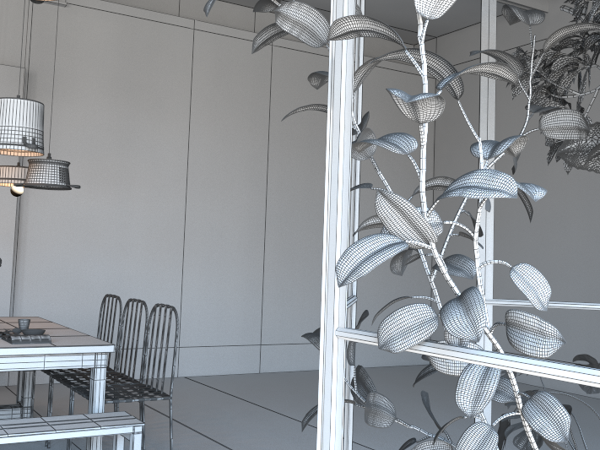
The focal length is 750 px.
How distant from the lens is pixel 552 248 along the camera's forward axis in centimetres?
826

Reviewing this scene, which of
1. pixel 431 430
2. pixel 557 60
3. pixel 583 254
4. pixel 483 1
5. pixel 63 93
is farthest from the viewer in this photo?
pixel 583 254

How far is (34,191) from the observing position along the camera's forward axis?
283 inches

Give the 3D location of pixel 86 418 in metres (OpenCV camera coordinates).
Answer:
(-1.03, 0.93, 3.62)

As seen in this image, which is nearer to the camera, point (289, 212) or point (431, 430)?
point (431, 430)

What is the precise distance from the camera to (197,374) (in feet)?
26.5

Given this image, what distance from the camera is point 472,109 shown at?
30.8 feet

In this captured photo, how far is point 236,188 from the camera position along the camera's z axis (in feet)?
27.4

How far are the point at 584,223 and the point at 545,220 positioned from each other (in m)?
0.50

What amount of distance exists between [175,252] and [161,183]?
2.44 ft

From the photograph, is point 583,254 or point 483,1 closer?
point 483,1

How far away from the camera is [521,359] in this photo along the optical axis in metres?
1.12

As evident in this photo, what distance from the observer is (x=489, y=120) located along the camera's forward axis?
256 centimetres

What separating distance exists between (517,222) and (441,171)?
1.45 metres

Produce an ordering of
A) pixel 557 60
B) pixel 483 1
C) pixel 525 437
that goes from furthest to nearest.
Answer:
pixel 483 1
pixel 557 60
pixel 525 437

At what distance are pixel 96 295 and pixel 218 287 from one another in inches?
53.2

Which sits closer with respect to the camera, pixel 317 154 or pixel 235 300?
pixel 235 300

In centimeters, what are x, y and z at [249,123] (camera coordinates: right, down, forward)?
(-58, -115, 846)

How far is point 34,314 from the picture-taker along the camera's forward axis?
282 inches

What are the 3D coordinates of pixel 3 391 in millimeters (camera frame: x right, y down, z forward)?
(-2680, 1503, 6747)

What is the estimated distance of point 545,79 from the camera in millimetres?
2350

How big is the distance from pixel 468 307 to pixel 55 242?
21.9 feet

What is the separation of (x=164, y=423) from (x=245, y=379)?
2286 millimetres
